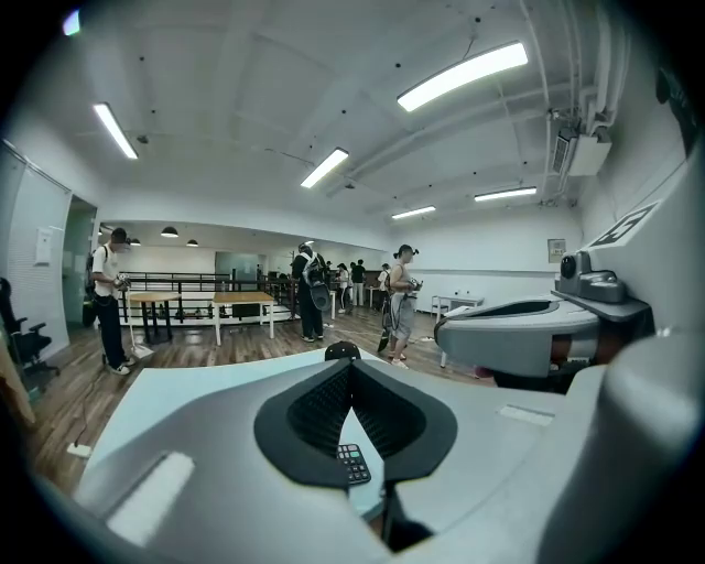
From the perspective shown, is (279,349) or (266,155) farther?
(266,155)

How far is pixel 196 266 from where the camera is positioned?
198.31 inches

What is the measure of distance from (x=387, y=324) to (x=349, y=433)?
187.4 centimetres

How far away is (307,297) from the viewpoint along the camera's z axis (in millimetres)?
2863

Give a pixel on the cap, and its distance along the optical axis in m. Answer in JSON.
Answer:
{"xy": [344, 350], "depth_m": 0.748}

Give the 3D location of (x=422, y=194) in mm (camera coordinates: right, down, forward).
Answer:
(1855, -2204, 3860)

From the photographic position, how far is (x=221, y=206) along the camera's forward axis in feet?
9.272

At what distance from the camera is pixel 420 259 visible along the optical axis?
5317 mm

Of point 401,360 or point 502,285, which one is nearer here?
point 401,360

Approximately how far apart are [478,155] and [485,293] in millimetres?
3476

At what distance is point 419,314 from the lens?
16.774ft

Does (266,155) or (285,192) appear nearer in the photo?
(266,155)

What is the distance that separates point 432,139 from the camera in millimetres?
2012

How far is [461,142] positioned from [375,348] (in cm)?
381.4

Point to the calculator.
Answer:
(353, 464)

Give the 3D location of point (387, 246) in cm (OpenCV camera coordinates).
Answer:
(136.1, -123.9, 611.9)

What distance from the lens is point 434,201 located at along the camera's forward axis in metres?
4.052

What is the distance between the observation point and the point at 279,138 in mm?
2349

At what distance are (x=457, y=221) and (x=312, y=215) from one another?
4.223 meters
